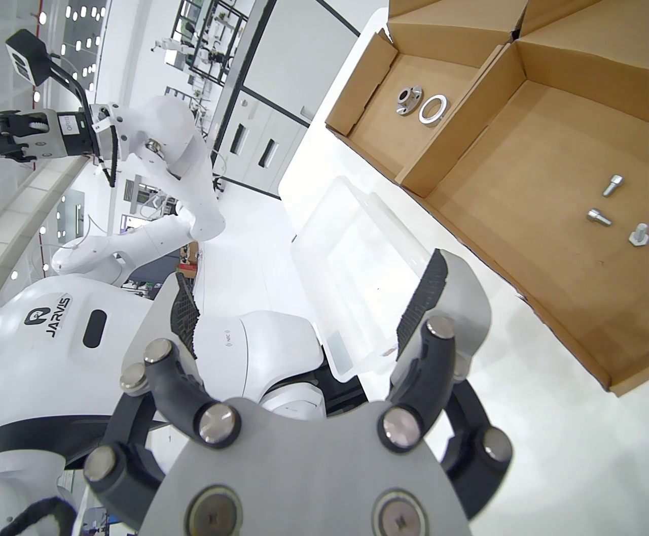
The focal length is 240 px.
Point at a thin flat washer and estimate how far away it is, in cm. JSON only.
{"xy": [433, 108], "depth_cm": 40.9}
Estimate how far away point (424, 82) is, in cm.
43.6
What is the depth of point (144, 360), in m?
0.074
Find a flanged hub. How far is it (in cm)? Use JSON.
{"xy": [408, 100], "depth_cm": 44.0}
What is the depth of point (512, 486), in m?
0.229
